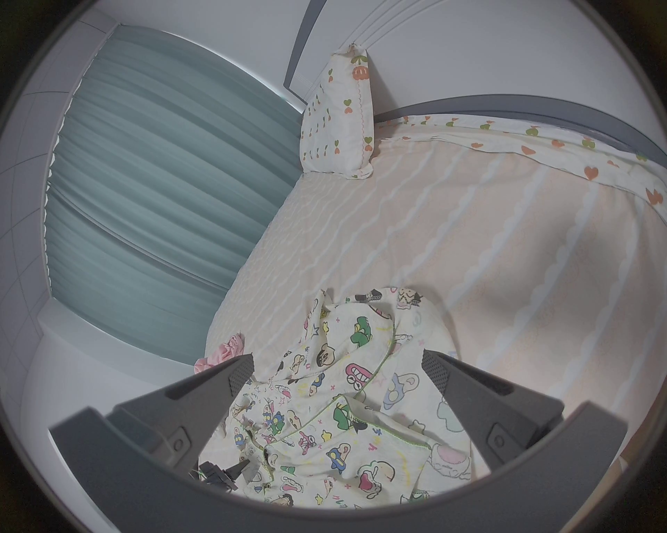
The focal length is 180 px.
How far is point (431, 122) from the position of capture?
0.358 meters

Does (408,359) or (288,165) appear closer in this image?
(408,359)

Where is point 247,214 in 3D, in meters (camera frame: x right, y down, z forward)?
(-0.721, -0.437, 1.389)

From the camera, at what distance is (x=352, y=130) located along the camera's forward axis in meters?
0.437

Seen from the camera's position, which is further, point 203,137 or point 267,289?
point 203,137

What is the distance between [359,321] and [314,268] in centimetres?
21.4

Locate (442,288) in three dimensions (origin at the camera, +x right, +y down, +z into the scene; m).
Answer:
(0.137, 0.027, 0.204)

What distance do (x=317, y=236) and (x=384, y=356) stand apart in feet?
1.246

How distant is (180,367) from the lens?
1888 mm

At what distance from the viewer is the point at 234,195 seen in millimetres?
1268

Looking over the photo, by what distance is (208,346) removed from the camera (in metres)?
1.180

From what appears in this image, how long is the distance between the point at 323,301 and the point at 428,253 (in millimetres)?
220

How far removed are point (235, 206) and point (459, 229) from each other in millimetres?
1535

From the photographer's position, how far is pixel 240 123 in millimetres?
1020

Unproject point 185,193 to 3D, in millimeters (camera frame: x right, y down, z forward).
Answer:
(-1165, -579, 1109)

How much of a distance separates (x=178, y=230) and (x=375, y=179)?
1.632 m

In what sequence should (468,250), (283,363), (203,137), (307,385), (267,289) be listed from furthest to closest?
1. (203,137)
2. (267,289)
3. (283,363)
4. (307,385)
5. (468,250)

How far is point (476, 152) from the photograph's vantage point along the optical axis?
0.754 feet

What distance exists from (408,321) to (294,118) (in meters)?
1.602

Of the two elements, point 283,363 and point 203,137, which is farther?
point 203,137

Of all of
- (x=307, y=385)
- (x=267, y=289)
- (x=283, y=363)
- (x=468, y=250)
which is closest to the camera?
(x=468, y=250)

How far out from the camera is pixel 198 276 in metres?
1.472

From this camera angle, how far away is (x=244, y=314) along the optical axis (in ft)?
2.460
